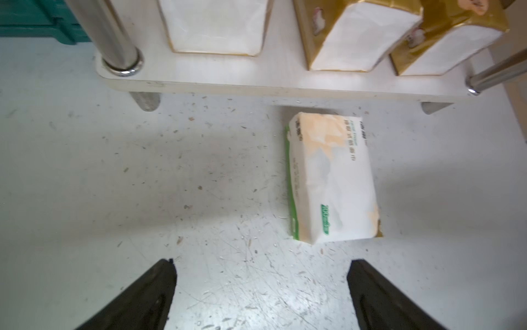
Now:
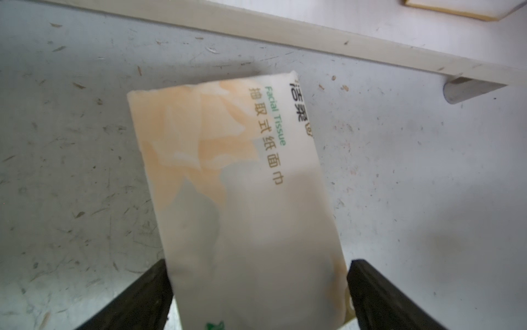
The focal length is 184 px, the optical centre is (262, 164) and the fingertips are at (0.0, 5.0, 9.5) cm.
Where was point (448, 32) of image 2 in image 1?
[419, 84]
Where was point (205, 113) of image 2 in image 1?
[328, 125]
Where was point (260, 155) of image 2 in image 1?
[347, 146]
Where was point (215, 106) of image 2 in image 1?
[332, 123]
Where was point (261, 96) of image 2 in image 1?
[348, 123]
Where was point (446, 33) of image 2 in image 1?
[419, 85]
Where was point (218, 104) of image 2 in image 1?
[333, 123]
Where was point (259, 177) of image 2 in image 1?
[346, 155]
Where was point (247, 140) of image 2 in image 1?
[342, 139]
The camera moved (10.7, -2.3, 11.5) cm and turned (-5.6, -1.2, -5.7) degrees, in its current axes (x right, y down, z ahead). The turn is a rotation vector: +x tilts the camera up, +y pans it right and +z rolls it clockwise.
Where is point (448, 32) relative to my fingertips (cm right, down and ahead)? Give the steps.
In image 1: (419, 84)
Lens distortion: small, but non-square pixels can throw off triangulation
Estimated depth: about 11.7 cm
Right of the camera: about 11.9 cm
Down from the camera: about -7.9 cm
From the fingertips = (right, down, depth) - fingertips = (11.9, -7.9, 11.7) - (0.0, 5.0, 9.5) = (11.9, -12.9, 2.2) cm
If I closed now, would that point be between the fingertips? no
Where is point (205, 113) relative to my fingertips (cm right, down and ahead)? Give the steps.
In image 1: (328, 125)
Lens distortion: small
Corrected for the turn = (328, 125) rotated by (5.6, 1.2, 5.7) degrees = (339, 113)
Disparity in x = 339 - 205 = 134 px
Pixels from centre = 339 - 262 = 77 px
Depth = (focal length * move right - pixels from centre * move ahead) / disparity = (184 * 10.7 - 77 * 11.5) / 134 = (1968.8 - 885.5) / 134 = 1083.3 / 134 = 8.1 cm
Right of the camera = (x - centre x) * depth / focal length = (205 - 262) * 8.1 / 184 = -2.5 cm
Down from the camera = (y - centre y) * depth / focal length = (113 - 164) * 8.1 / 184 = -2.2 cm
From the fingertips = (right, down, depth) - fingertips = (-2.5, -2.2, 8.1) - (0.0, 5.0, 9.5) = (-2.5, -7.2, -1.4) cm
If I closed now, would that point be between the fingertips? no
